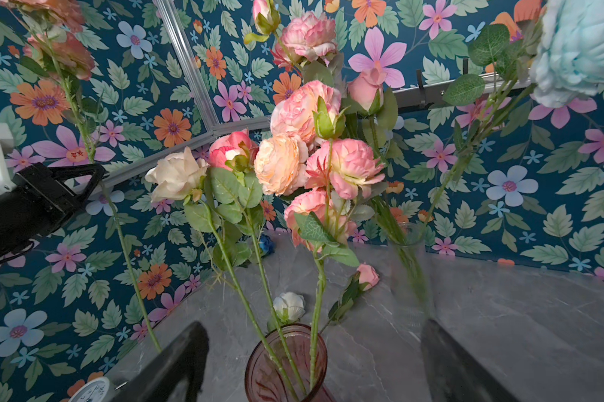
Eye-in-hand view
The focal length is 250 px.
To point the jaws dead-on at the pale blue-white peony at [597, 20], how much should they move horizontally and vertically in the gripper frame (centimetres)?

right 17.2, then up 10.7

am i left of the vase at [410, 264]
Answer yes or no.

yes

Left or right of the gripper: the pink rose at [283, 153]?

left

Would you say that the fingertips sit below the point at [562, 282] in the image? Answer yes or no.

yes

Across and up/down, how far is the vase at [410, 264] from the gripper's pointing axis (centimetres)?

right 18.7, then down 22.6

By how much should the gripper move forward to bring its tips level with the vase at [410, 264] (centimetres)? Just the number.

29.2

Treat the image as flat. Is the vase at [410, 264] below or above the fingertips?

above

